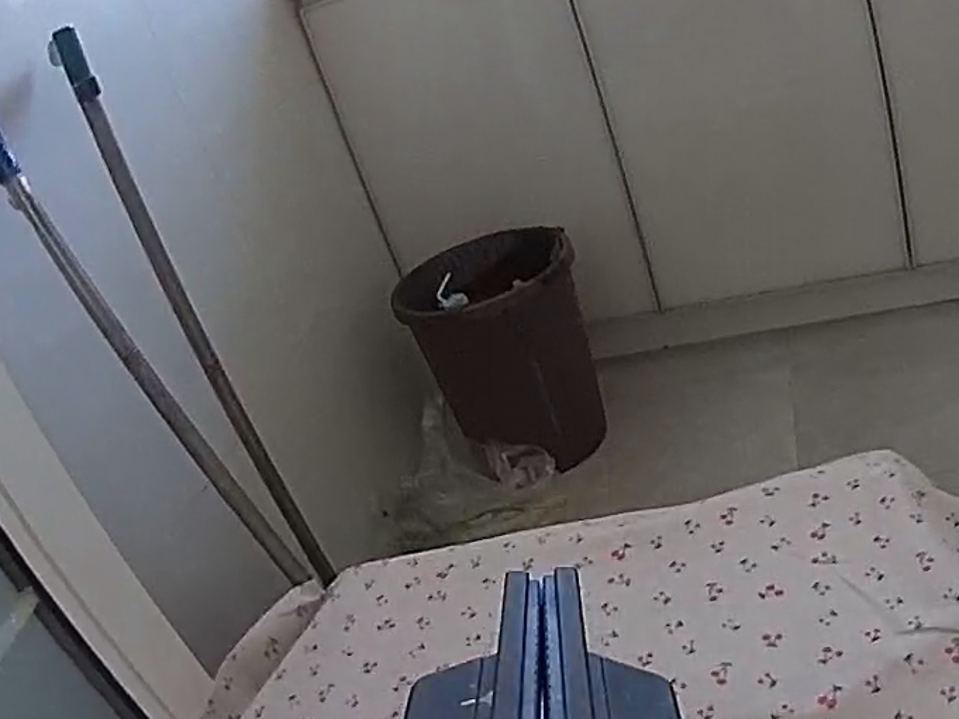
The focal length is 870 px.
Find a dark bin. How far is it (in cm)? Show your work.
Position in the image: (513, 363)
Edge pixels: (431, 369), (587, 340)
Size in pixels = √((587 - 431)² + (369 - 340)²) = 159 px
True size ≈ 21.4 cm
Depth = focal length × true size / size in pixels = 870 × 21.4 / 159 = 117.1 cm
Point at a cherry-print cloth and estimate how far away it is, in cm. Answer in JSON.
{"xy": [849, 629], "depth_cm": 51.8}
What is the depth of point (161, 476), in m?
0.800
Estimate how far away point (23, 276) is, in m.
0.662
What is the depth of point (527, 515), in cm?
113.6
